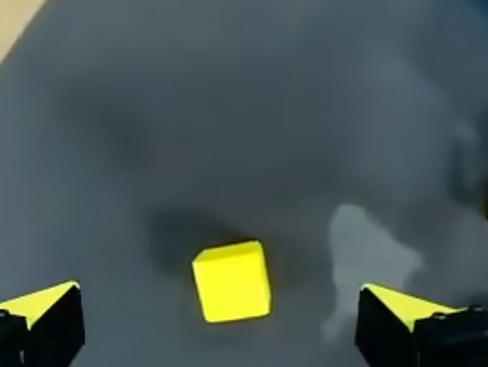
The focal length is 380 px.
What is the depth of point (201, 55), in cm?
20.6
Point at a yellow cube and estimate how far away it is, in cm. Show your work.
Pixel: (230, 273)
Edge pixels: (197, 288), (267, 276)
Size in the image = √((267 − 197)² + (288 − 276)²) = 71 px
Actual size ≈ 3.3 cm
Depth = focal length × actual size / size in the image = 380 × 3.3 / 71 = 17.7 cm
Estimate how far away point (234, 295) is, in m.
0.17
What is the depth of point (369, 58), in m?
0.19
